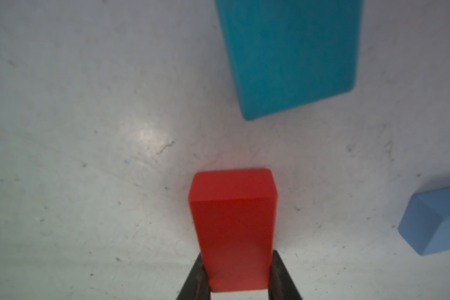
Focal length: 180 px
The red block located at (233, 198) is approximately 1 inch in width.
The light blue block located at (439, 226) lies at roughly 3 inches from the camera.
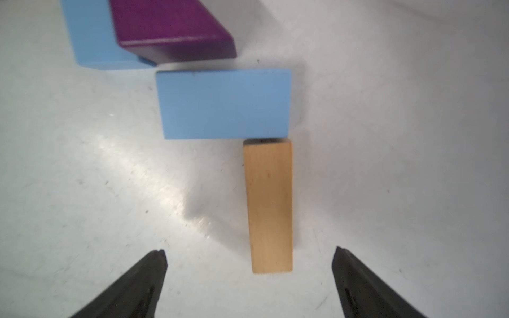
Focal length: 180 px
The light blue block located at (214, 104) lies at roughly 3 inches from the camera.
